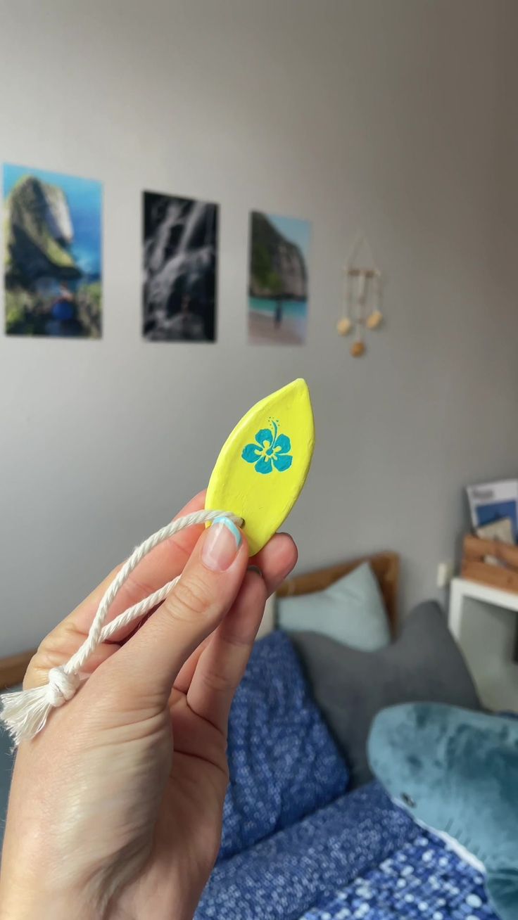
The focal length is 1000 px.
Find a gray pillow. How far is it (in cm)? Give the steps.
Pixel: (383, 678)
Endpoints: (319, 704), (459, 650)
Size in the image = √((459 - 319)² + (704 - 650)²) = 150 px
Physical size ≈ 42.9 cm
Depth = focal length · physical size / size in the image = 1000 · 42.9 / 150 = 286.0 cm
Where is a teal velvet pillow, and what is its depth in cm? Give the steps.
Pixel: (341, 612)
Endpoints: (278, 611), (386, 612)
Size in the image = √((386 - 278)² + (612 - 611)²) = 108 px
Physical size ≈ 32.2 cm
Depth = focal length · physical size / size in the image = 1000 · 32.2 / 108 = 298.1 cm
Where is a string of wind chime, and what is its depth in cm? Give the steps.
Pixel: (359, 297)
Endpoints: (357, 357), (362, 235)
Size in the image = √((362 - 357)² + (357 - 235)²) = 122 px
Physical size ≈ 38.3 cm
Depth = focal length · physical size / size in the image = 1000 · 38.3 / 122 = 313.9 cm
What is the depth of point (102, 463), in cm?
258.1
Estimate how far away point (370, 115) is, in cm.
307.2
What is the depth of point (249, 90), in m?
2.74
